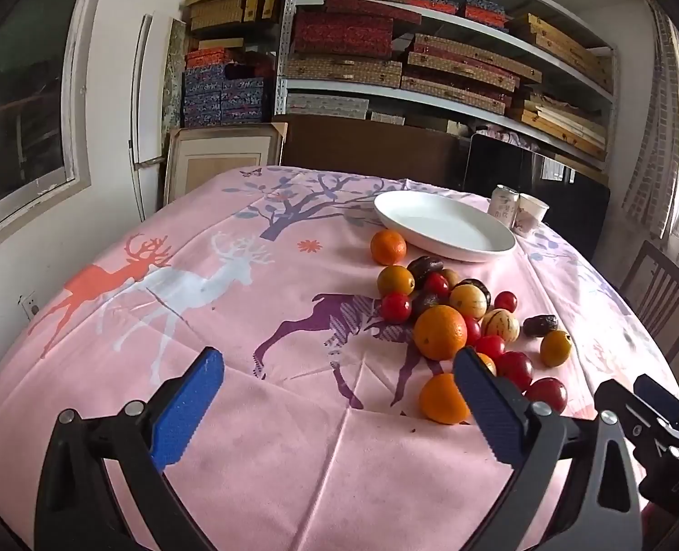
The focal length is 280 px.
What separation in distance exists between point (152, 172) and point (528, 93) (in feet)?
6.887

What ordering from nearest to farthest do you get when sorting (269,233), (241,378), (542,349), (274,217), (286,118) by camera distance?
1. (241,378)
2. (542,349)
3. (269,233)
4. (274,217)
5. (286,118)

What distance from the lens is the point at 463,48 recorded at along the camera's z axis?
3.038ft

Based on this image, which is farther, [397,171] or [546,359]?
[397,171]

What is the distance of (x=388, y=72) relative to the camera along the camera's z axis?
997mm

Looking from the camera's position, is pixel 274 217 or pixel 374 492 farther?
pixel 274 217

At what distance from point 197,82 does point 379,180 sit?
1296mm

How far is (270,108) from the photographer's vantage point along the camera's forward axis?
1186 mm

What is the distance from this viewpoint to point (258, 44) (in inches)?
48.26

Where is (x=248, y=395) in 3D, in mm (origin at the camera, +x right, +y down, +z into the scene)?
(-62, 82, 172)

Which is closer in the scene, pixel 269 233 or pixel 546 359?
pixel 546 359

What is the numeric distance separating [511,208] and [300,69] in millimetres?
1106

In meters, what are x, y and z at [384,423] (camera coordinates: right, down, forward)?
(0.030, 0.098, 0.164)

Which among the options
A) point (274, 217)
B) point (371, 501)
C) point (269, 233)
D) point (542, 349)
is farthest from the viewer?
point (274, 217)

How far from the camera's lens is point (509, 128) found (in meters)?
1.052

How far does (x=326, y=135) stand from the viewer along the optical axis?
1.176m

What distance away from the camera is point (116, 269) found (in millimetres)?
254

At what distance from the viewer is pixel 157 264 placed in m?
0.277

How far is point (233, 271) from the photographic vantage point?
291mm

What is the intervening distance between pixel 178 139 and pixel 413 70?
4.001ft

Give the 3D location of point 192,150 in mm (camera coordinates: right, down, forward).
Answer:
(-750, -636, 1179)

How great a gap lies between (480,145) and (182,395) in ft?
4.323

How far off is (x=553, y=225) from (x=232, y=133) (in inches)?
65.81
